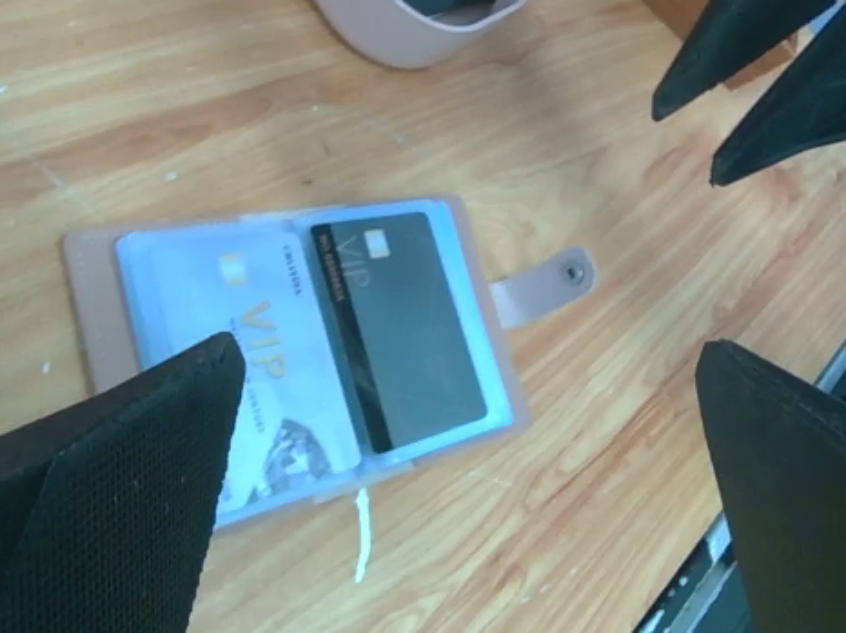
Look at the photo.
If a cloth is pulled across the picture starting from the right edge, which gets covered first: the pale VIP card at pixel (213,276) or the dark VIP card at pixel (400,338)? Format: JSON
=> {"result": "the dark VIP card"}
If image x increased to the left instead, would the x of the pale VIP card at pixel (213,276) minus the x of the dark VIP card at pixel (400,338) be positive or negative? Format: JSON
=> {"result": "positive"}
